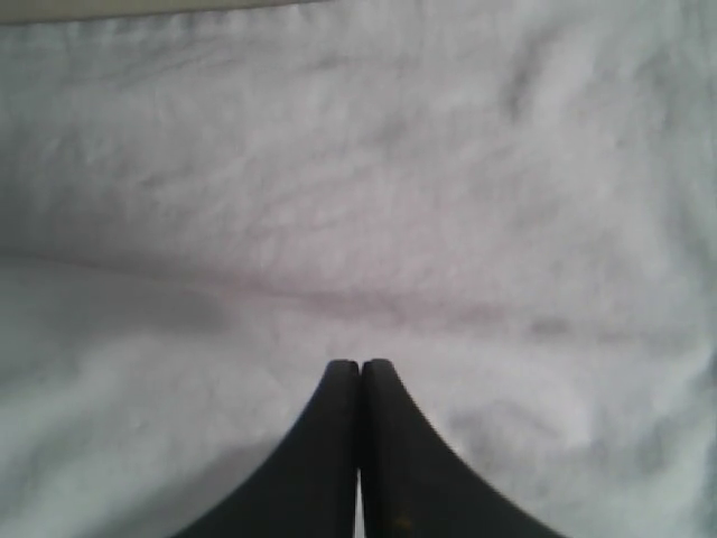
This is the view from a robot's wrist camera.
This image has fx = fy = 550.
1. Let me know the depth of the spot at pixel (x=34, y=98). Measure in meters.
0.209
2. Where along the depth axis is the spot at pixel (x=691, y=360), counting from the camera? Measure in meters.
0.169
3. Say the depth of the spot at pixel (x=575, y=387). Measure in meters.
0.174
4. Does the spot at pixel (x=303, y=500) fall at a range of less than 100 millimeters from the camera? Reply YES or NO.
YES
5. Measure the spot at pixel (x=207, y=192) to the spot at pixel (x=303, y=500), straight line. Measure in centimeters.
14.6
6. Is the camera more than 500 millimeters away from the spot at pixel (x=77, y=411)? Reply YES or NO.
NO
